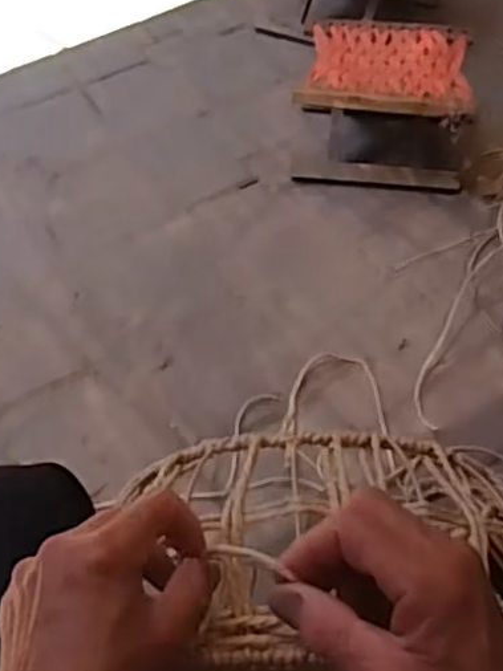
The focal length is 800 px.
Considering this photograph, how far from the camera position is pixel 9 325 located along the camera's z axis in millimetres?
1191

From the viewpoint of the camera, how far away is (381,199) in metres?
1.395

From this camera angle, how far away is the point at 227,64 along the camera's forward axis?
160.1 cm

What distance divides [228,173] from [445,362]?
1.715 feet

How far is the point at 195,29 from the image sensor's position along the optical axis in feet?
5.565

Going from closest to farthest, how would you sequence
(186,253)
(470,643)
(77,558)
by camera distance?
1. (470,643)
2. (77,558)
3. (186,253)

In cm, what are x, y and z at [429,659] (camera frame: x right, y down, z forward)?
(6.6, 11.9, 30.9)

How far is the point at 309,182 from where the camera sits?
1.400 m

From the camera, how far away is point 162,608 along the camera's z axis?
366 mm

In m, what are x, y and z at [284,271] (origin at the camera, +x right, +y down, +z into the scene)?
(0.052, -0.104, 1.273)

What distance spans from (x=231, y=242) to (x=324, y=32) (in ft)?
1.331

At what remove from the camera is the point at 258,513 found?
0.411 metres

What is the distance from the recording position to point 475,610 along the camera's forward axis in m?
0.316

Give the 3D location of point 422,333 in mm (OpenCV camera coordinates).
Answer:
(251, -5, 1191)

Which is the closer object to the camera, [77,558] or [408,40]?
[77,558]

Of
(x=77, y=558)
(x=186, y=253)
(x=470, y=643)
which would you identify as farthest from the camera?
(x=186, y=253)

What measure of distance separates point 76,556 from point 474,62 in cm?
161.6

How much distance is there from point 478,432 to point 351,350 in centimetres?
20.7

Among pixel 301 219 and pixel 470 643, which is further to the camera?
pixel 301 219

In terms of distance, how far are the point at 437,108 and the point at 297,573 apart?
104.1 centimetres

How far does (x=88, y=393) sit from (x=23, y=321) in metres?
0.167

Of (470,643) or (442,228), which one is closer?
(470,643)

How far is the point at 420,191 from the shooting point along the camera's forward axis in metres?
1.398
